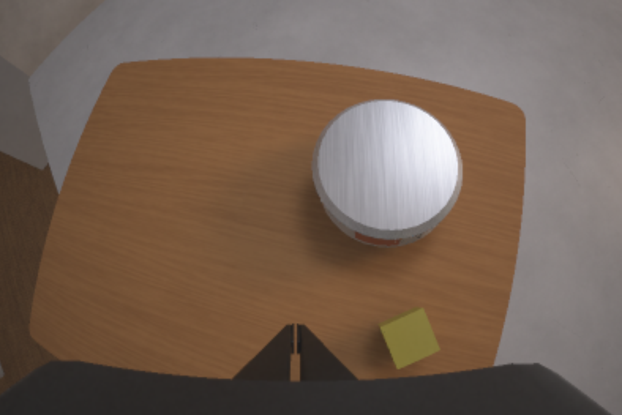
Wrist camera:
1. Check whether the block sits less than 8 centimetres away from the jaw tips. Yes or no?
Yes
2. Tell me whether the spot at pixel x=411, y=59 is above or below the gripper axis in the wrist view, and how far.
17.0 centimetres up
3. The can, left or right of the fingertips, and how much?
4.9 centimetres right
